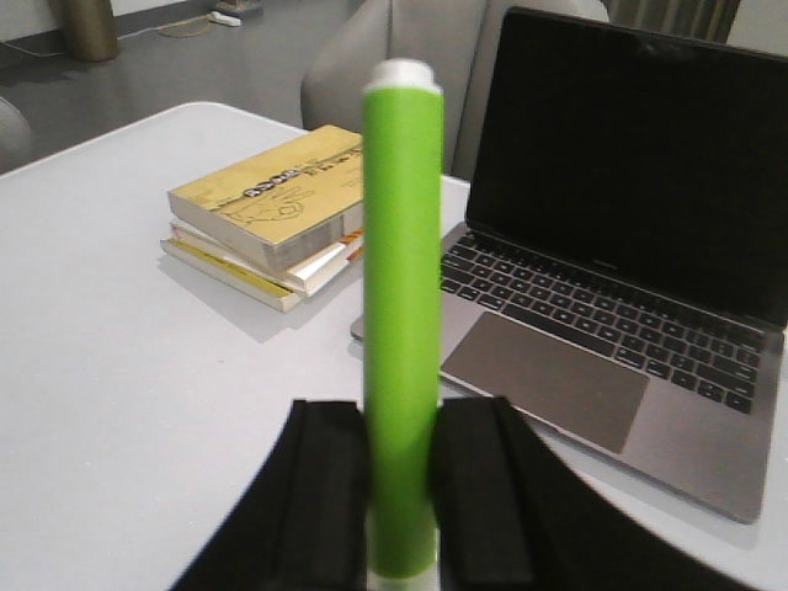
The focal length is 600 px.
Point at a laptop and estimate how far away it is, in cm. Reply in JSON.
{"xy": [613, 286], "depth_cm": 55.7}
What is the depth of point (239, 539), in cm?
7.5
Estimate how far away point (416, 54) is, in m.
0.98
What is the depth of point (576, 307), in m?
0.53
